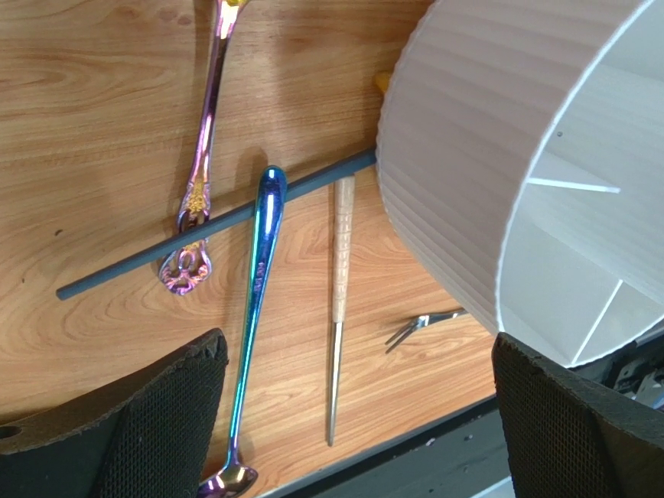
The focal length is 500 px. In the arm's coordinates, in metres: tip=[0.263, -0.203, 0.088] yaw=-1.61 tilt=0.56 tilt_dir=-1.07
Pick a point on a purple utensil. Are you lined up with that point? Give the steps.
Purple utensil: pixel (205, 149)
Where the gripper would land: (277, 240)
Offset right in the image ≈ -0.022 m
Offset up in the image ≈ 0.040 m
Image right, in the arm's axes = (cos(yaw), sin(yaw)) = (cos(-1.61), sin(-1.61)) = (-0.039, -0.999)
Image up, in the arm's axes = (-sin(yaw), cos(yaw)) = (0.999, -0.039)
Move = offset right × image right + offset up × image up = -0.022 × (-0.039, -0.999) + 0.040 × (0.999, -0.039) = (0.041, 0.020) m
New position = tip + move = (0.263, -0.203) + (0.041, 0.020) = (0.304, -0.183) m
Length of the move = √(0.041² + 0.020²) = 0.046 m
Lined up (within 0.02 m)? 0.046 ≥ 0.02, so no
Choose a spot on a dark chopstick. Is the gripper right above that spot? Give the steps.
Dark chopstick: pixel (209, 229)
Where the gripper would land: (277, 240)
Offset right in the image ≈ -0.025 m
Offset up in the image ≈ 0.011 m
Image right, in the arm's axes = (cos(yaw), sin(yaw)) = (cos(-1.61), sin(-1.61)) = (-0.039, -0.999)
Image up, in the arm's axes = (-sin(yaw), cos(yaw)) = (0.999, -0.039)
Move = offset right × image right + offset up × image up = -0.025 × (-0.039, -0.999) + 0.011 × (0.999, -0.039) = (0.012, 0.025) m
New position = tip + move = (0.263, -0.203) + (0.012, 0.025) = (0.275, -0.178) m
Length of the move = √(0.012² + 0.025²) = 0.028 m
Lined up (within 0.02 m)? 0.028 ≥ 0.02, so no
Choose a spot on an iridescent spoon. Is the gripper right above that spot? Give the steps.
Iridescent spoon: pixel (255, 310)
Where the gripper would land: (277, 240)
Offset right in the image ≈ -0.013 m
Offset up in the image ≈ -0.032 m
Image right, in the arm's axes = (cos(yaw), sin(yaw)) = (cos(-1.61), sin(-1.61)) = (-0.039, -0.999)
Image up, in the arm's axes = (-sin(yaw), cos(yaw)) = (0.999, -0.039)
Move = offset right × image right + offset up × image up = -0.013 × (-0.039, -0.999) + (-0.032) × (0.999, -0.039) = (-0.031, 0.014) m
New position = tip + move = (0.263, -0.203) + (-0.031, 0.014) = (0.232, -0.189) m
Length of the move = √((-0.031)² + 0.014²) = 0.034 m
Lined up (within 0.02 m)? 0.034 ≥ 0.02, so no
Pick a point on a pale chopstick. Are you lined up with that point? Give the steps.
Pale chopstick: pixel (338, 310)
Where the gripper would land: (277, 240)
Offset right in the image ≈ 0.031 m
Offset up in the image ≈ -0.053 m
Image right, in the arm's axes = (cos(yaw), sin(yaw)) = (cos(-1.61), sin(-1.61)) = (-0.039, -0.999)
Image up, in the arm's axes = (-sin(yaw), cos(yaw)) = (0.999, -0.039)
Move = offset right × image right + offset up × image up = 0.031 × (-0.039, -0.999) + (-0.053) × (0.999, -0.039) = (-0.054, -0.029) m
New position = tip + move = (0.263, -0.203) + (-0.054, -0.029) = (0.209, -0.232) m
Length of the move = √((-0.054)² + (-0.029)²) = 0.061 m
Lined up (within 0.02 m)? 0.061 ≥ 0.02, so no
